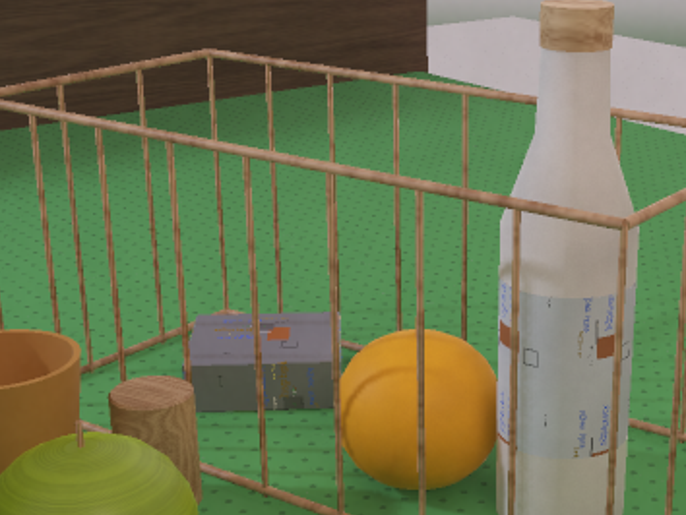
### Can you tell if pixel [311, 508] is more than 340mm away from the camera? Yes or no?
yes

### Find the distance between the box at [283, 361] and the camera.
725mm

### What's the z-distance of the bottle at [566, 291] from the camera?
554mm

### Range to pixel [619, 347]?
491mm

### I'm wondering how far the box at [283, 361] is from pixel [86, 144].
654mm

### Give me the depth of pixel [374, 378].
613mm

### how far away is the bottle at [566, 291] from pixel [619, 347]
66mm

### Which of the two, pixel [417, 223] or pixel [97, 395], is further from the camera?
pixel [97, 395]

